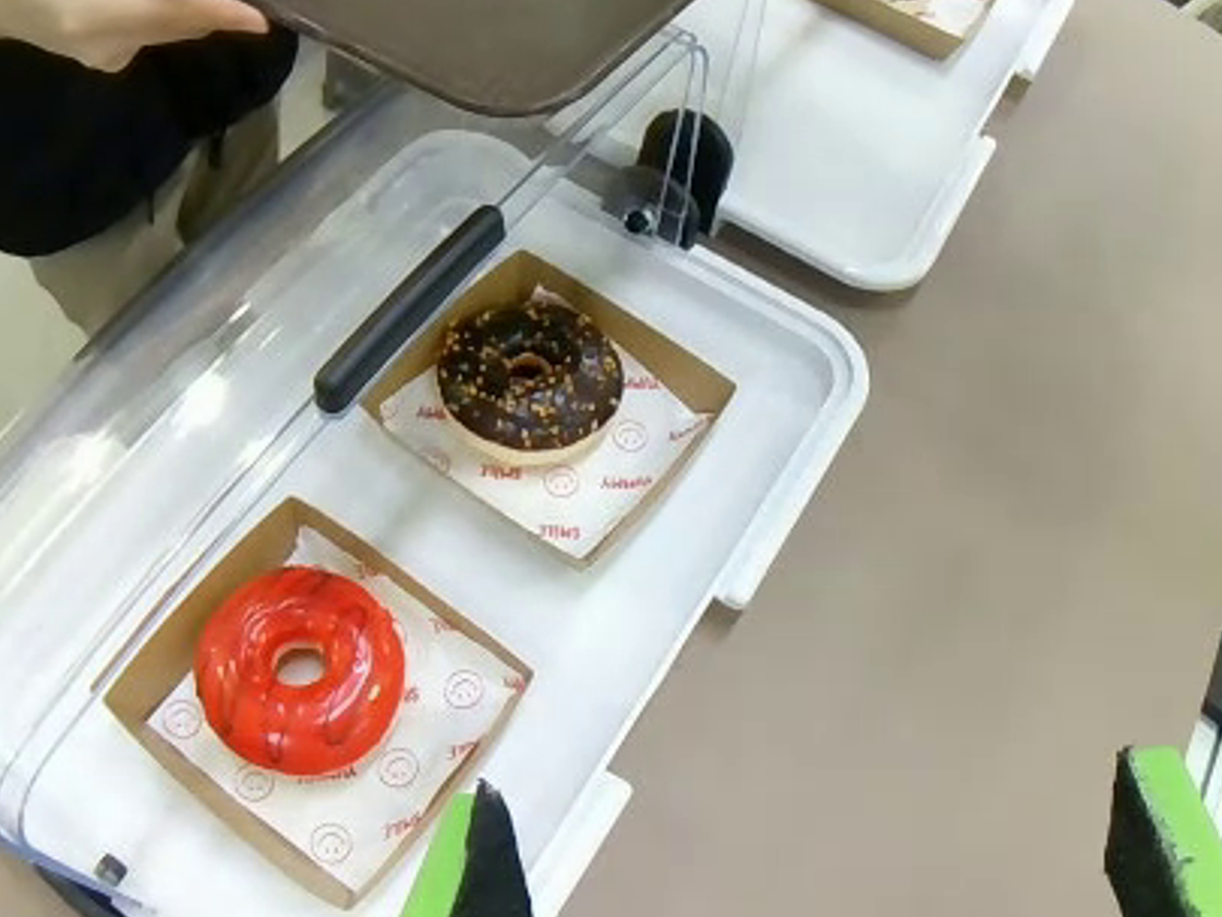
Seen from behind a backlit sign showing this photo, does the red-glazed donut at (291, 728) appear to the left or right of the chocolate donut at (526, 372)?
Right
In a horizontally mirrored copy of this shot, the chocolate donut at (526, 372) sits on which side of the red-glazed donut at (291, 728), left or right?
Left
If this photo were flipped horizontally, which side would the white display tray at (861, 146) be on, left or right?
Left
